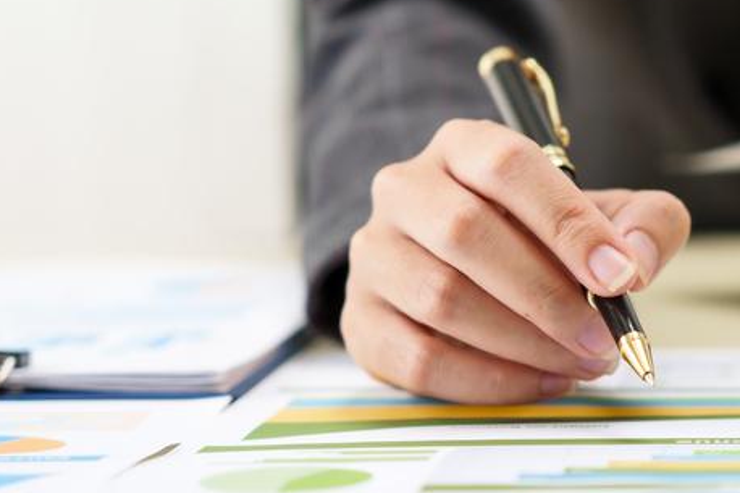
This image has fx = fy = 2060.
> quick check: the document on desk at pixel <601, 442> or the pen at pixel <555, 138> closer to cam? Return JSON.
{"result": "document on desk"}
